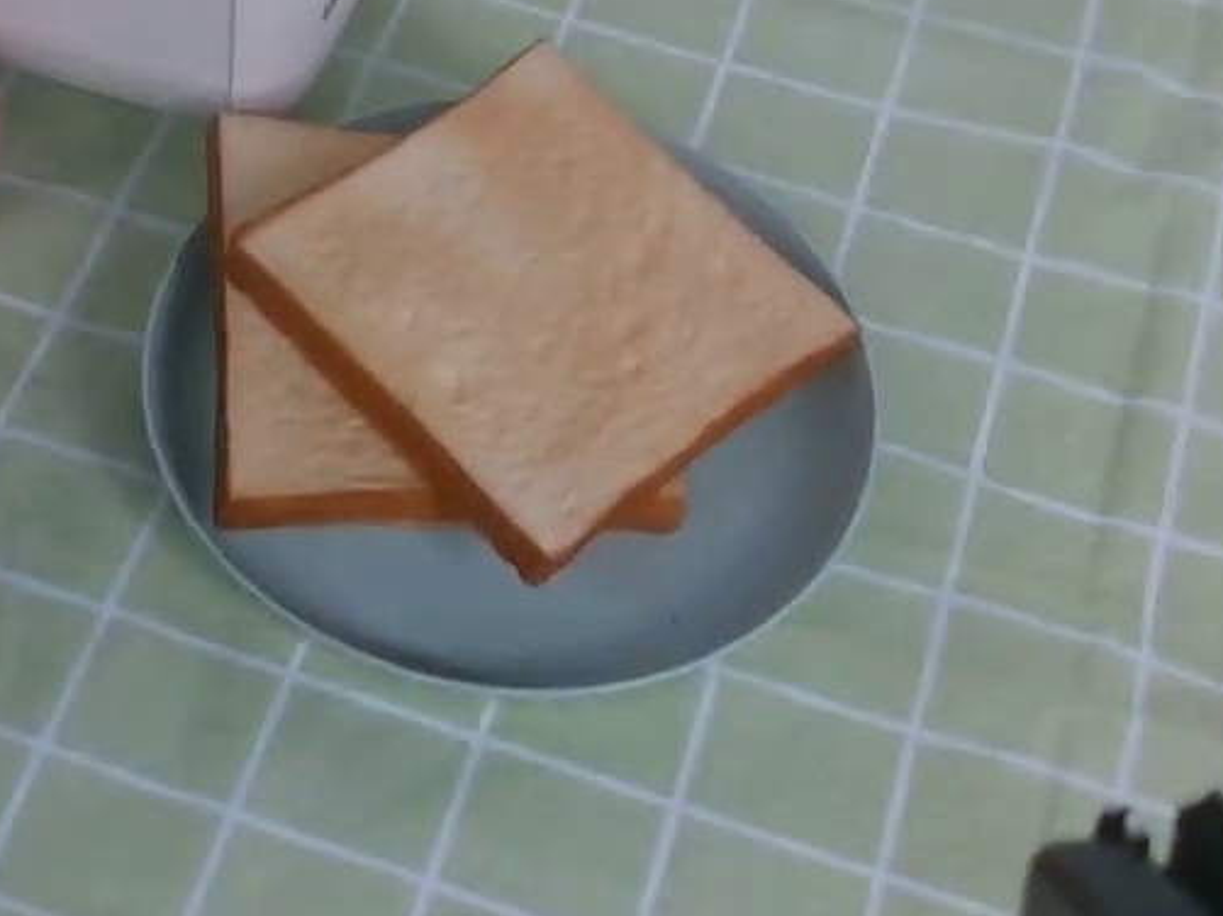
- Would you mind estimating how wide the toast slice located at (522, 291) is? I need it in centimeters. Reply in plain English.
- The toast slice located at (522, 291) has a width of 11.1 centimeters.
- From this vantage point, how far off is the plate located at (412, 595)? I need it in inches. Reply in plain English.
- The plate located at (412, 595) appears at a camera distance of 21.4 inches.
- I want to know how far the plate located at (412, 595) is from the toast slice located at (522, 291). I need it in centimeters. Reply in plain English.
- The estimated distance from the toast slice located at (522, 291) to the plate located at (412, 595) is 8.1 centimeters.
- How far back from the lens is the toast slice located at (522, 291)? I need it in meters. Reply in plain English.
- The camera sees the toast slice located at (522, 291) at a depth of 0.549 meters.
